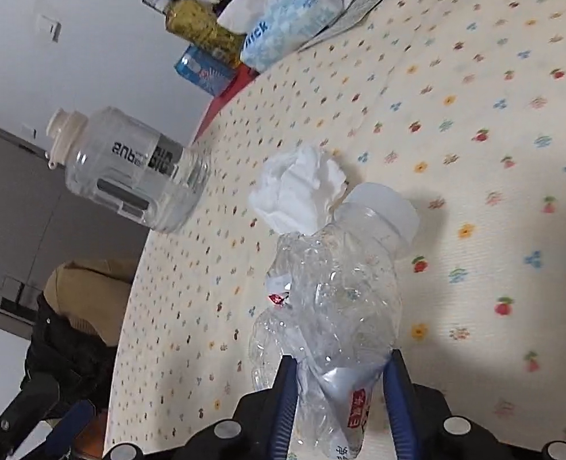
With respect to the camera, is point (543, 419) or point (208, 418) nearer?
point (543, 419)

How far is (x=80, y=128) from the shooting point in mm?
374

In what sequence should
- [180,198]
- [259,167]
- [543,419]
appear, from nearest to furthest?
1. [543,419]
2. [259,167]
3. [180,198]

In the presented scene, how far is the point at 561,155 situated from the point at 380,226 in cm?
8.7

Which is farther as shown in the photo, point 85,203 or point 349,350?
point 85,203

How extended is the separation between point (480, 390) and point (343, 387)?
0.054 meters

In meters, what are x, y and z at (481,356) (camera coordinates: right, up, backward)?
(0.072, -0.045, -0.108)

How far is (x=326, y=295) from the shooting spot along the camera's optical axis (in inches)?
4.14

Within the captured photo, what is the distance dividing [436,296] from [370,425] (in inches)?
2.48

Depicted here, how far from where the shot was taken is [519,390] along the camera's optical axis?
9.1 cm

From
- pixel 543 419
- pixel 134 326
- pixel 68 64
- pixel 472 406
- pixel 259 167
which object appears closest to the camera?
pixel 543 419

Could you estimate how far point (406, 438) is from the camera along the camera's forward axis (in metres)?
0.069

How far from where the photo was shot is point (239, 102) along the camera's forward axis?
0.463 m

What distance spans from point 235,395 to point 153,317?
235mm

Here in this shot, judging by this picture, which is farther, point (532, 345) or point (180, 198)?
point (180, 198)

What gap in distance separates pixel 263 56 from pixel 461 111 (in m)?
0.320

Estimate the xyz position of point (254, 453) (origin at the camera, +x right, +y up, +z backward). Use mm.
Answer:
(-8, -49, -68)

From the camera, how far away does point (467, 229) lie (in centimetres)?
13.7

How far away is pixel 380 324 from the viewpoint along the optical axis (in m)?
0.101

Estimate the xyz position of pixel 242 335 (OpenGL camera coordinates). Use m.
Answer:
(-0.029, -0.071, -0.234)

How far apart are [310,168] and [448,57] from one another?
0.119 meters

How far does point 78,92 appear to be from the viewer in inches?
45.18

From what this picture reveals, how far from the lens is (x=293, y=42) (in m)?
0.394
